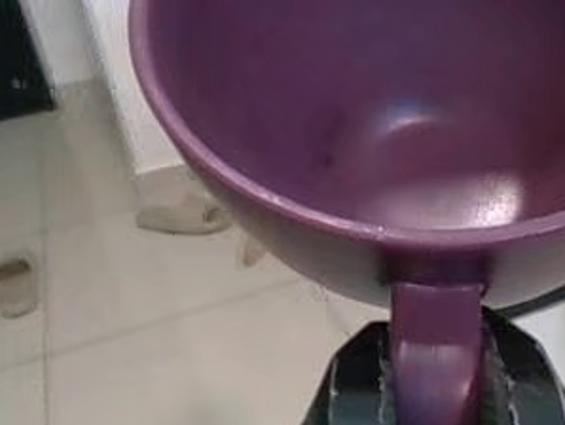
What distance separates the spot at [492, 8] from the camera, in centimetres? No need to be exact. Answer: 15 cm
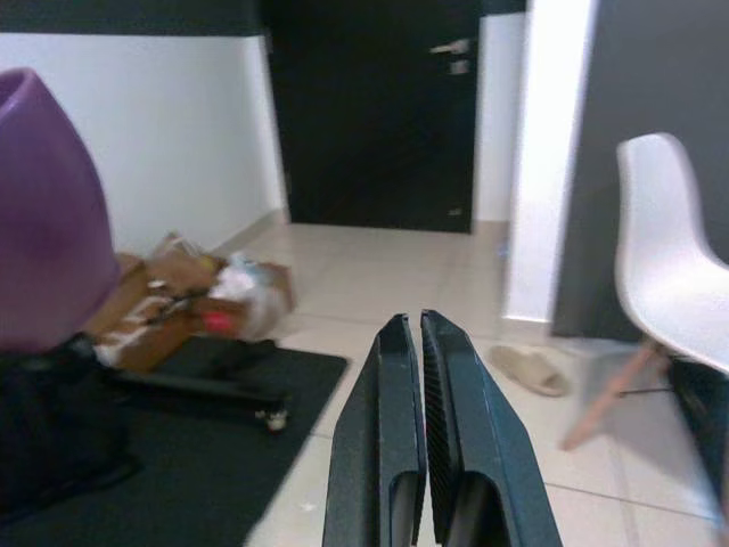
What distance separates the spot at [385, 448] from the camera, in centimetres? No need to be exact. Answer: 7 cm
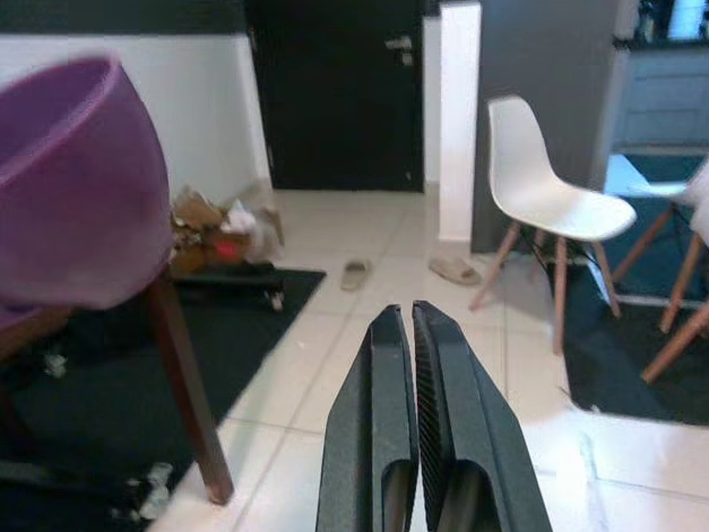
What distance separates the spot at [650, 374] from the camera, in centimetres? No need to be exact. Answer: 115 cm
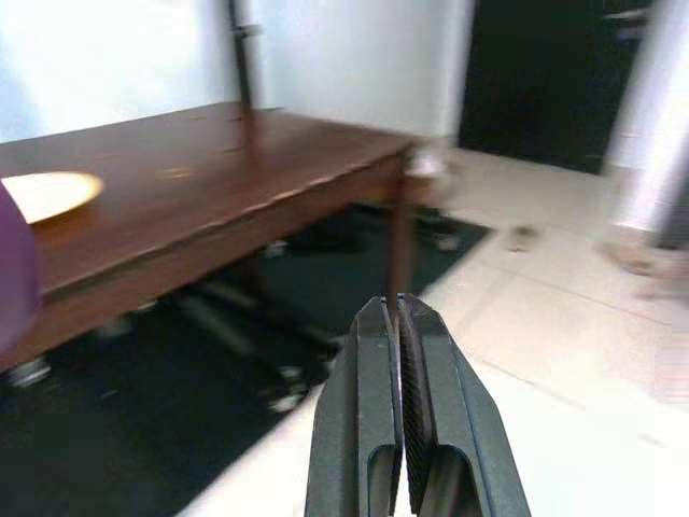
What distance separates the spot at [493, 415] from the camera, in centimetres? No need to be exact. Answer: 7 cm
